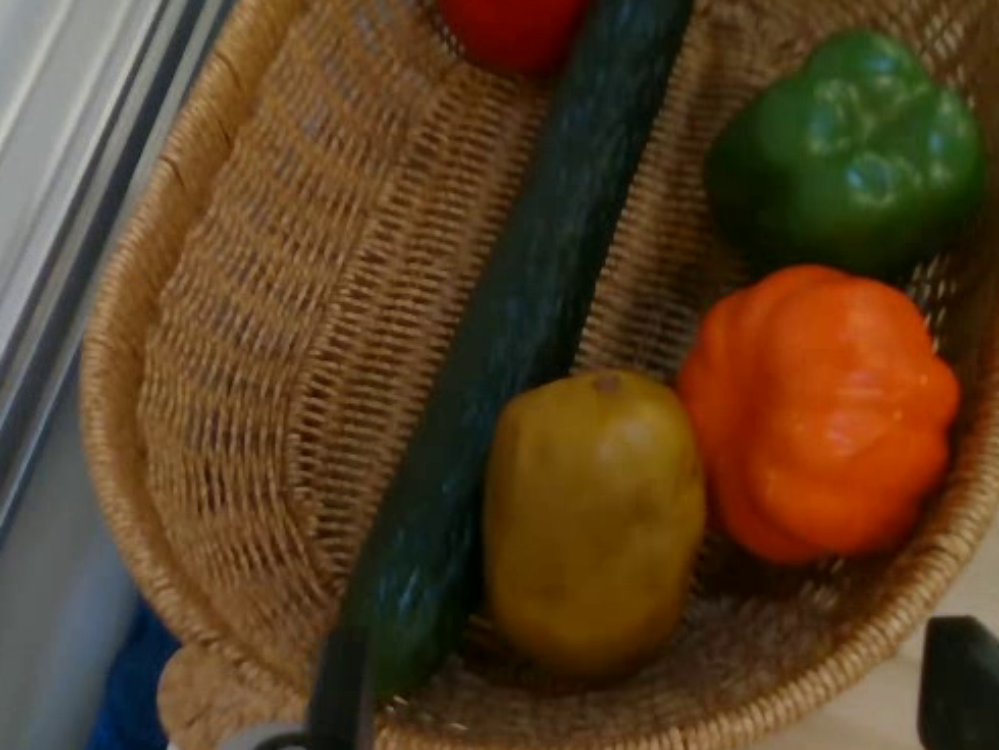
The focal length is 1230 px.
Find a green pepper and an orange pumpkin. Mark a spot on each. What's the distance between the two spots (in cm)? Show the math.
Green pepper: pixel (851, 151), depth ~ 34.8 cm
Orange pumpkin: pixel (822, 408), depth ~ 32.1 cm
Difference in the image plane ~ 7.5 cm
Depth difference = 34.8 - 32.1 = 2.7 cm
Distance = sqrt(difference in the image plane**2 + depth difference**2) = sqrt(7.5**2 + 2.7**2) = 8.0 cm
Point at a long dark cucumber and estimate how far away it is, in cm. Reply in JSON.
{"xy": [543, 284], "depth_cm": 38.3}
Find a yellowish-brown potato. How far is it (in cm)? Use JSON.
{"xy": [594, 518], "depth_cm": 31.9}
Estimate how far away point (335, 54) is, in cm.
45.5
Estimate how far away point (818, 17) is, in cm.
45.5
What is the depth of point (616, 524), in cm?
31.9
